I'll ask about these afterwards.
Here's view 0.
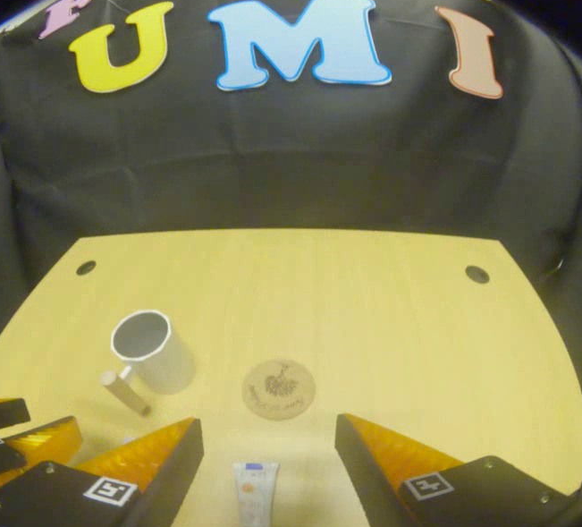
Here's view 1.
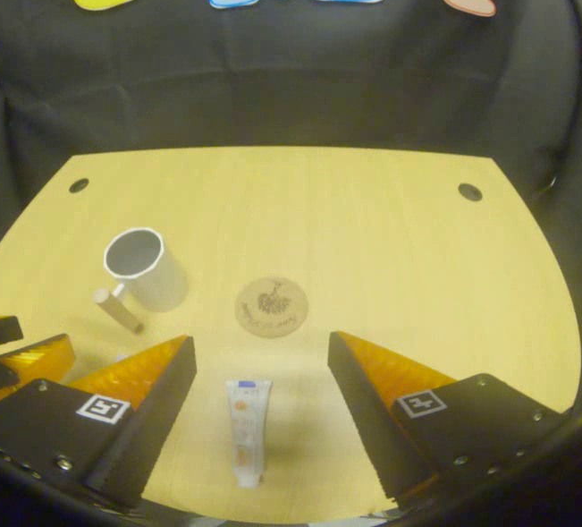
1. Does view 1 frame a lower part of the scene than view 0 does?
yes
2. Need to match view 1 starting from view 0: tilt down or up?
down
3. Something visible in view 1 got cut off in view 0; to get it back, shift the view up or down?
down
